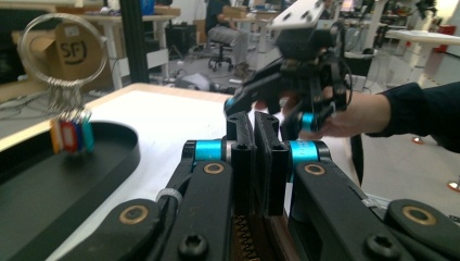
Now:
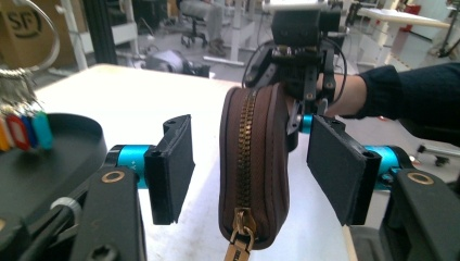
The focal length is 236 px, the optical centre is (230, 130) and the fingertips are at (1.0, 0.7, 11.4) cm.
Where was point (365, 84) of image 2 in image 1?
[388, 102]
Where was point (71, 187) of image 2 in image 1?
[109, 183]
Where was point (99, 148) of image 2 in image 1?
[134, 151]
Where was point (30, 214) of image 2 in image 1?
[72, 206]
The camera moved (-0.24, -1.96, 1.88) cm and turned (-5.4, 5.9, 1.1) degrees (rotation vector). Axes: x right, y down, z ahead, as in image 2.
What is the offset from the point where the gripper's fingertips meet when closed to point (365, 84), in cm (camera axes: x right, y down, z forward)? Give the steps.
Match in image 1: (388, 102)
Lens distortion: small
Corrected for the turn = (388, 102) rotated by (5.4, -5.9, -1.1) degrees = (356, 79)
Parallax in x = 356 - 365 = -9 px, too small to triangulate
Depth ≈ 30.6 cm
Right of the camera = (x - centre x) × depth / focal length = (365 - 230) × 30.6 / 236 = 17.5 cm
Down from the camera = (y - centre y) × depth / focal length = (84 - 130) × 30.6 / 236 = -6.0 cm
From the fingertips = (right, down, depth) - fingertips = (17.5, -6.0, 30.6) - (1.0, 0.7, 11.4) = (16.5, -6.7, 19.2) cm
Between the fingers? no
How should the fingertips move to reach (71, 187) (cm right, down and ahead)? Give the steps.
Match in image 1: (109, 183)
Lens distortion: small
Corrected for the turn = (109, 183) rotated by (5.4, -5.9, -1.1) degrees = (80, 165)
Parallax in y = 165 - 187 = -22 px
Pixels from centre = 165 - 130 = 35 px
Depth = (focal length × move down - pixels from centre × move ahead) / parallax = (236 × (-1.96) - 35 × 1.88) / (-22) = (-462.56 - 65.8) / (-22) = -528.36 / (-22) = 24.0 cm
Right of the camera ≈ -16.4 cm
Down from the camera ≈ 5.8 cm
From the fingertips = (right, down, depth) - fingertips = (-16.4, 5.8, 24.0) - (1.0, 0.7, 11.4) = (-17.4, 5.1, 12.6) cm
Between the fingers? no
